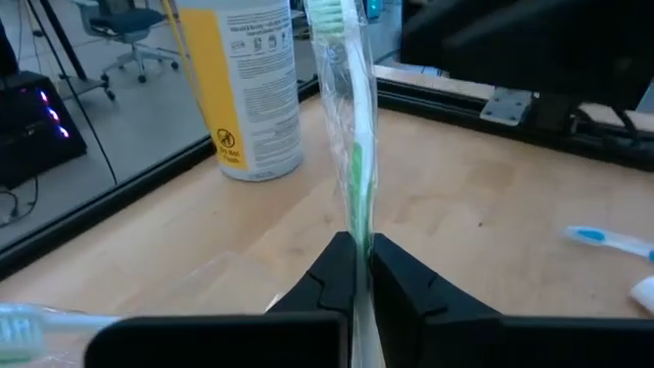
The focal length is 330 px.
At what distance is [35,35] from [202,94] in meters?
2.93

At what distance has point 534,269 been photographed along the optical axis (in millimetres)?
282

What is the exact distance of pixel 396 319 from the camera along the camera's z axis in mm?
73

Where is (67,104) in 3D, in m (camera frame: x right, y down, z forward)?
(-2.031, -0.640, 2.540)

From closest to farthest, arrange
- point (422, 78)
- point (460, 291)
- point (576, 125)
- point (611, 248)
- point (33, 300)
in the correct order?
point (460, 291) → point (33, 300) → point (611, 248) → point (576, 125) → point (422, 78)

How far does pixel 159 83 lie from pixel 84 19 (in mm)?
764

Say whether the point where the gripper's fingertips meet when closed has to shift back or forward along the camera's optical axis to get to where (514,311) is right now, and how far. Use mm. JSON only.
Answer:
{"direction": "forward", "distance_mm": 142}

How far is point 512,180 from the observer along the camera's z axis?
1.248 ft

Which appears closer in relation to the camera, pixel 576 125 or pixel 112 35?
pixel 576 125

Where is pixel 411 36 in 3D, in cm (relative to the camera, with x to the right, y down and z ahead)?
(2.9, -5.4, 11.9)

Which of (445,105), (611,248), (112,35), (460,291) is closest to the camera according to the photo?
(460,291)

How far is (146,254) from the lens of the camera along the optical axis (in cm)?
30.9

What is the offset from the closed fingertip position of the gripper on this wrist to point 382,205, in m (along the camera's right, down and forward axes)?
(0.046, 0.001, 0.244)

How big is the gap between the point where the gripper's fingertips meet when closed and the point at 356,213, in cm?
1.5

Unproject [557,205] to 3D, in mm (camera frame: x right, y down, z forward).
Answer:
(239, 20, 345)

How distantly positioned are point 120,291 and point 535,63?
1.067 ft

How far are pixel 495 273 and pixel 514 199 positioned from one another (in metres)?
0.11

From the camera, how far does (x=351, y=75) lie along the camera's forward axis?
0.11 metres

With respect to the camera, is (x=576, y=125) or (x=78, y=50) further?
(x=78, y=50)

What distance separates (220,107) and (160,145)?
6.705 feet

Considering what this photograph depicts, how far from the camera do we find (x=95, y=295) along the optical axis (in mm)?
274

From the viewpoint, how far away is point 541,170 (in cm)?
39.5

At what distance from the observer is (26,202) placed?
1.69m

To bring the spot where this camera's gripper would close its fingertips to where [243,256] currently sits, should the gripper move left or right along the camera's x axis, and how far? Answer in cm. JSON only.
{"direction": "left", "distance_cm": 8.9}

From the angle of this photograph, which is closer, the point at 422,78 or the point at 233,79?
the point at 233,79

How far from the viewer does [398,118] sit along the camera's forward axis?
51.4cm

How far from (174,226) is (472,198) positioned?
1.036 feet
